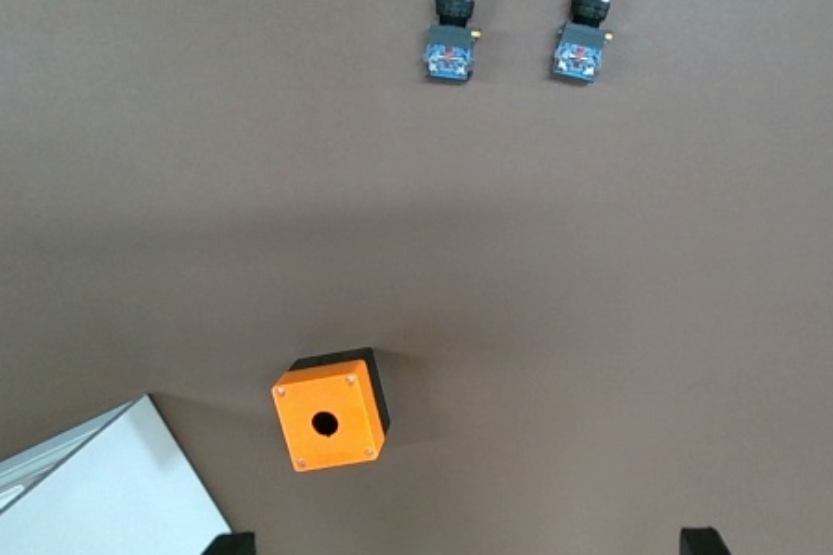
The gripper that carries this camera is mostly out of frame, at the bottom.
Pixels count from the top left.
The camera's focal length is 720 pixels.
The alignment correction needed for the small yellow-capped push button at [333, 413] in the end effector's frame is 135 mm left and 96 mm down.
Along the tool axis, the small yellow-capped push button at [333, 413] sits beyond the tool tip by 414 mm.
